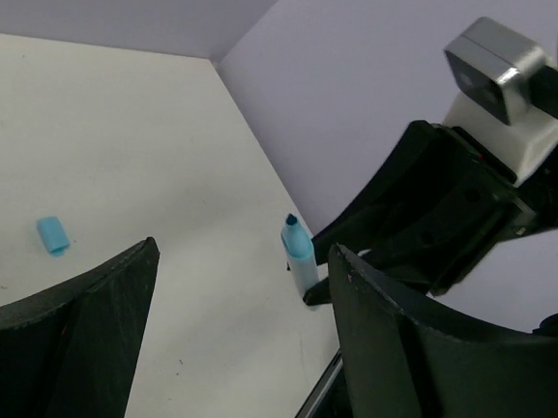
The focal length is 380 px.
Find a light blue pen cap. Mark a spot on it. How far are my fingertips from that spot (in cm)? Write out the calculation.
Where the fingertips would meet: pixel (242, 250), depth ~ 14.9 cm
Light blue pen cap: pixel (49, 226), depth ~ 43.5 cm
Forward = object depth - fingertip depth = 43.5 - 14.9 = 28.6 cm
Right of the fingertips ~ -23.5 cm
Down from the fingertips ~ 0.7 cm
Distance = sqrt(forward**2 + right**2 + down**2) = sqrt(28.6**2 + (-23.5)**2 + 0.7**2) = 37.0 cm
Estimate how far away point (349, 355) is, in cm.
11.6
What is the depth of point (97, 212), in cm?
50.5
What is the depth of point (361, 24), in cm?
76.3
